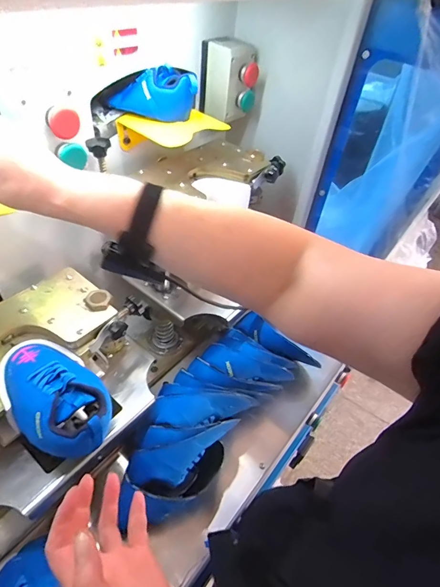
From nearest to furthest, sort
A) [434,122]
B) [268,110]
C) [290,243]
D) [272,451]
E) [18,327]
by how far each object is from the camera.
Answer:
[290,243] → [18,327] → [434,122] → [268,110] → [272,451]

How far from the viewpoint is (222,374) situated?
0.640 metres

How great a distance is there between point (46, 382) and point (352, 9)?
0.688 m

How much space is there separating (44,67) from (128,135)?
0.552ft

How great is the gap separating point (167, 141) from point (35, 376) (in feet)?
1.290

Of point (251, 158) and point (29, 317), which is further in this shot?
point (251, 158)

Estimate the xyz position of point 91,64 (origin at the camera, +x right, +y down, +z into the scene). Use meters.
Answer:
(-0.184, -0.327, 0.513)

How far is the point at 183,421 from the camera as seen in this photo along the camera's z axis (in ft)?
1.846

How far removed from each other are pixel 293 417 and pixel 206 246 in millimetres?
1070

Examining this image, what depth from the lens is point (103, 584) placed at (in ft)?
0.843

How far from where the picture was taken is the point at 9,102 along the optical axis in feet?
1.453

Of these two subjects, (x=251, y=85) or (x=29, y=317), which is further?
(x=251, y=85)

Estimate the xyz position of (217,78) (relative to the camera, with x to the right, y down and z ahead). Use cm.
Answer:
(-0.4, -40.5, 67.9)

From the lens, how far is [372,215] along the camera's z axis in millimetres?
727

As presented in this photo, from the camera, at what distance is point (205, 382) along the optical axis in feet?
2.030

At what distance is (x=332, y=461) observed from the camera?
57.86 inches

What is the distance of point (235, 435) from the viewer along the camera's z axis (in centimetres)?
71.8

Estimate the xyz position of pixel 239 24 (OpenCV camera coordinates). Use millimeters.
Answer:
(37, -505, 674)

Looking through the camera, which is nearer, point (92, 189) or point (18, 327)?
point (92, 189)

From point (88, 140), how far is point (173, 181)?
142 mm

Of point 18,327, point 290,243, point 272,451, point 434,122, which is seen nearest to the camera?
point 290,243

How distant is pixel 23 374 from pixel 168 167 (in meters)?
0.402

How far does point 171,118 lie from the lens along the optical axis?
58.3cm
